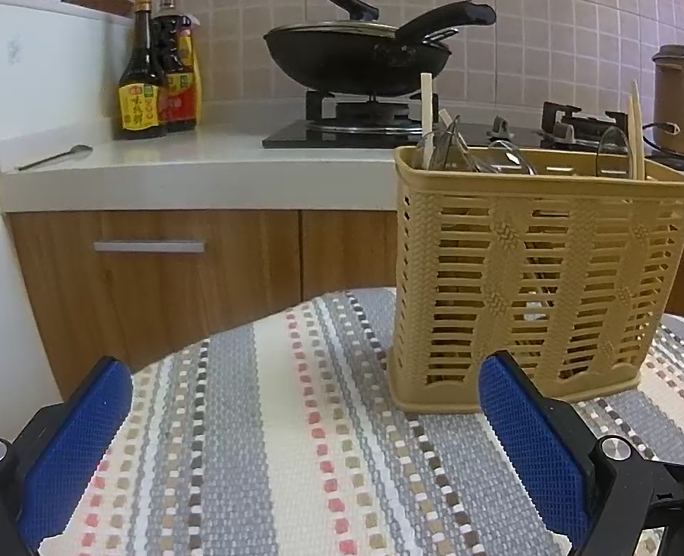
Along the viewing direction, how far away is the point at x=316, y=494? Reply in plain English. From the viewpoint of this photo, the point at x=316, y=494 is 201 mm away.
Which is the more faraway one, the point at x=185, y=32 or the point at x=253, y=240? Reply in plain English. For the point at x=185, y=32 versus the point at x=253, y=240, the deeper object is the point at x=185, y=32.
is the point at x=164, y=221 more distant from the lens than the point at x=217, y=122
Return a boolean. false
